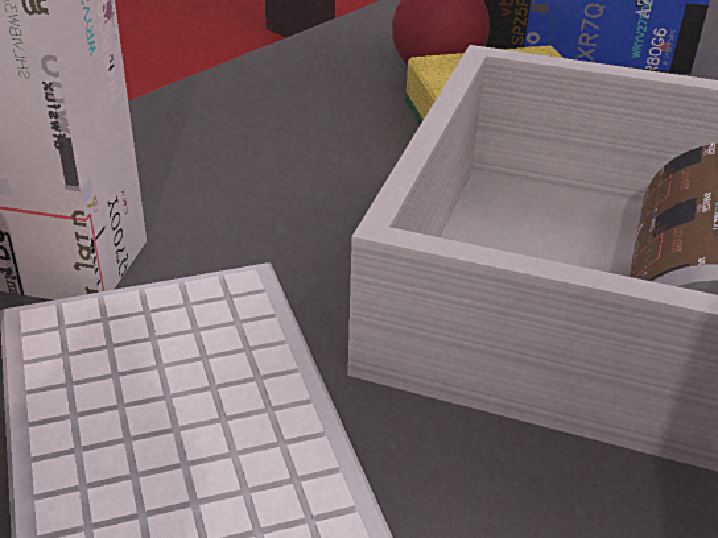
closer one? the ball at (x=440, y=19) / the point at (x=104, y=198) The point at (x=104, y=198)
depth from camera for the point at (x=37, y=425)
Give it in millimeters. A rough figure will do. 363 millimeters
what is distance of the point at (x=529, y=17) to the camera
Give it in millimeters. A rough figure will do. 677 millimeters
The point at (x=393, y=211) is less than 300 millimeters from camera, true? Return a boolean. False
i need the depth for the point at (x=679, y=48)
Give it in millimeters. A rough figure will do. 665 millimeters
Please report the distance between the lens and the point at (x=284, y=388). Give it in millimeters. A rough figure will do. 382 millimeters
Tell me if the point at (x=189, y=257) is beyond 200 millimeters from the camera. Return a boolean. True
